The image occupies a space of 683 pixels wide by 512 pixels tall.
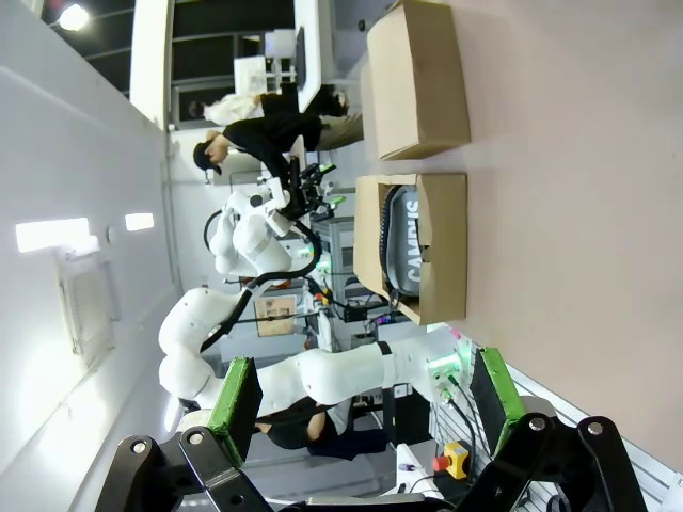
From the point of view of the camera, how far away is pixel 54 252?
212.2 centimetres

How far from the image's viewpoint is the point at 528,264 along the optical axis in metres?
0.46

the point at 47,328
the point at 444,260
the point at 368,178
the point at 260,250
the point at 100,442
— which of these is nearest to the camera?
the point at 444,260

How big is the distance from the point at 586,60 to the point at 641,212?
16.4 centimetres

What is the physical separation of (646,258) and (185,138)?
18.406 ft

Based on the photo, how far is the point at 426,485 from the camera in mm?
898

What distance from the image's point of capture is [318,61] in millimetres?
1625

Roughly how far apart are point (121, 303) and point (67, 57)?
2.23m

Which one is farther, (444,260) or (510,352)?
(444,260)

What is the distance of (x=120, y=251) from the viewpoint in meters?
3.33

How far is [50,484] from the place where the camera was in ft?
5.14

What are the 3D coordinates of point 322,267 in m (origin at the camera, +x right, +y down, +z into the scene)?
(-0.117, 0.016, 2.394)

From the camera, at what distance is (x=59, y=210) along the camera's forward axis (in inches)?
87.08

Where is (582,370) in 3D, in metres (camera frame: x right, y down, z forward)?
(0.269, 0.119, 0.367)

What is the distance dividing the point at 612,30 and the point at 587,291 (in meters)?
0.27

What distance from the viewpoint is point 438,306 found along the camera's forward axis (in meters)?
0.61

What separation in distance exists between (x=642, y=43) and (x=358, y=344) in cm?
241.0

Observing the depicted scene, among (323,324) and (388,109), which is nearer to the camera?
(388,109)

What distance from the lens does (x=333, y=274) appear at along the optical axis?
2354mm

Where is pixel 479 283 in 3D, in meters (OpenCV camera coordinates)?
(0.214, 0.029, 0.579)

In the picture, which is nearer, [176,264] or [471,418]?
[471,418]

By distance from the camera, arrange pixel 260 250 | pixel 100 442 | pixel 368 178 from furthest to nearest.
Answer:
pixel 100 442, pixel 260 250, pixel 368 178

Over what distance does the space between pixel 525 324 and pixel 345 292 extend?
6.511 ft
